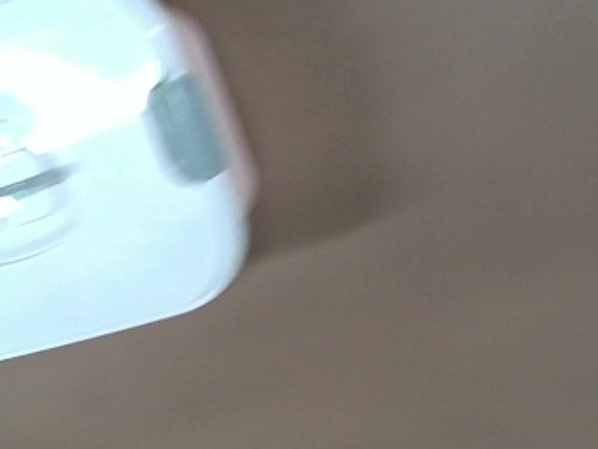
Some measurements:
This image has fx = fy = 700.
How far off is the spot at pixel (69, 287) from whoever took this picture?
Around 50.4 centimeters.
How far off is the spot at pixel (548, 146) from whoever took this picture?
Around 55.1 centimeters.
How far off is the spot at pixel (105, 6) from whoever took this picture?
Around 44.2 centimeters.
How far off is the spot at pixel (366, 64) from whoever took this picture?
Around 56.4 centimeters.
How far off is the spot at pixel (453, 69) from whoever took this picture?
Around 55.0 centimeters.
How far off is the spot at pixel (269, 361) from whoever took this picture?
Around 66.1 centimeters.
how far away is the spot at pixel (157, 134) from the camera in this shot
Around 45.6 centimeters.
